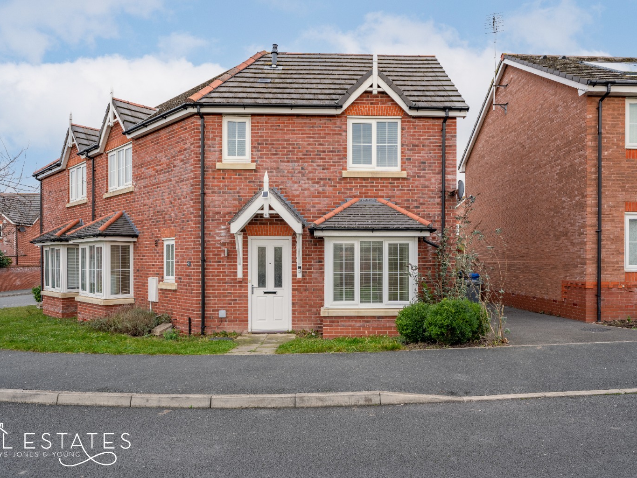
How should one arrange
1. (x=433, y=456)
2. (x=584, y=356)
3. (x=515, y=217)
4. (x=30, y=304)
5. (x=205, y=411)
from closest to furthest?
(x=433, y=456) < (x=205, y=411) < (x=584, y=356) < (x=515, y=217) < (x=30, y=304)

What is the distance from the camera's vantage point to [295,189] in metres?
10.9

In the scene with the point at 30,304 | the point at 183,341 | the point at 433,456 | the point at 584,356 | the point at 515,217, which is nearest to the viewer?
the point at 433,456

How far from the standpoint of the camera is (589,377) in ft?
21.0

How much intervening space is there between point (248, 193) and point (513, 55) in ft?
38.7

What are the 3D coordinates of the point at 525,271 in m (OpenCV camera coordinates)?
(7.30, 1.14, 15.14)

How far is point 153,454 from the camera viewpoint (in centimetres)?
441

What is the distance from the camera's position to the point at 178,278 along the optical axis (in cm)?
1130

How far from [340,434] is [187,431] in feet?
5.73

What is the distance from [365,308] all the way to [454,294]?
2.05 metres

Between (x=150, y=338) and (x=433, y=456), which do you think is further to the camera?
(x=150, y=338)

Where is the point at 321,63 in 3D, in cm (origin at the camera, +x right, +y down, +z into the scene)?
(10, -512, 1263)

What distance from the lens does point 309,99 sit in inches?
431

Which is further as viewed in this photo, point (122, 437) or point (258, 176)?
point (258, 176)

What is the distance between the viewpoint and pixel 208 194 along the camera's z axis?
10868 millimetres

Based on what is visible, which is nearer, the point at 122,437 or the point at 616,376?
the point at 122,437

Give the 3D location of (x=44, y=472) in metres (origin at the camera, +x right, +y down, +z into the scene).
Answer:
(-2.57, 2.19, 4.11)

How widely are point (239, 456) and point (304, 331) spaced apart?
20.8 ft

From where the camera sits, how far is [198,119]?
10.9 m

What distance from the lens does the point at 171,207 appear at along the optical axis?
1159 centimetres

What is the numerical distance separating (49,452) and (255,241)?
6.75 m

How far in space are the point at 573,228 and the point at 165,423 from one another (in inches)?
461

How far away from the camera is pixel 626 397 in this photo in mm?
5710
